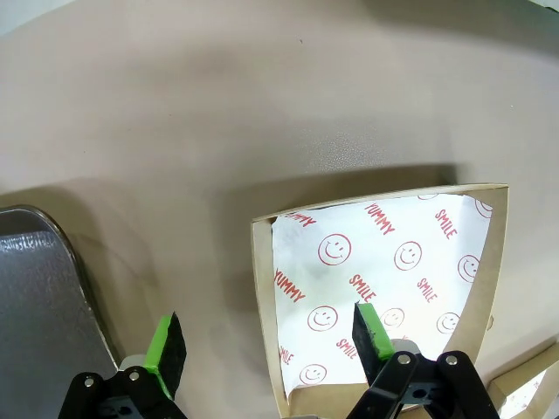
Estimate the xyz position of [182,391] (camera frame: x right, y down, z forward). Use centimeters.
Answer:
(-6.2, 11.9, 18.6)

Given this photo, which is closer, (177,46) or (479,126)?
(177,46)

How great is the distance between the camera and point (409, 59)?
0.143 meters

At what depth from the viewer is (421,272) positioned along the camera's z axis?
0.174m

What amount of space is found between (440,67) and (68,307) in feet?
0.839

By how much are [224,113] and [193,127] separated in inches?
0.63

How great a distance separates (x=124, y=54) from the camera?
130 mm

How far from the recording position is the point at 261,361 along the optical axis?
18.3cm

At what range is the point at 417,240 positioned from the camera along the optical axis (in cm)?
16.8

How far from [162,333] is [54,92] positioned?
13.3 centimetres

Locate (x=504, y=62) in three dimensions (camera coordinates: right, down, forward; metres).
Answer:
(0.147, -0.098, 0.146)

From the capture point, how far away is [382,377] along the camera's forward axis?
0.272 feet

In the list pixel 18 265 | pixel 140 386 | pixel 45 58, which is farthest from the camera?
pixel 18 265

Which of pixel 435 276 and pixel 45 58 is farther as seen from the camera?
pixel 435 276

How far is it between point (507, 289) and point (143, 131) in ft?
0.874

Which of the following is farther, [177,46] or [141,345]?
[141,345]

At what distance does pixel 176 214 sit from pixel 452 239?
6.12 inches

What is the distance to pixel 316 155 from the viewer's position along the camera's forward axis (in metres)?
0.153

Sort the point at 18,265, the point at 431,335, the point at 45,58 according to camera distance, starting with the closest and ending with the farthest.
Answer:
the point at 45,58 → the point at 18,265 → the point at 431,335

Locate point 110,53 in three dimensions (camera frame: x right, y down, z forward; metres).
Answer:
(-0.081, -0.080, 0.128)

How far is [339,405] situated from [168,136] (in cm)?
19.3

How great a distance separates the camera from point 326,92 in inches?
5.70

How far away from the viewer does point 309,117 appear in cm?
14.7
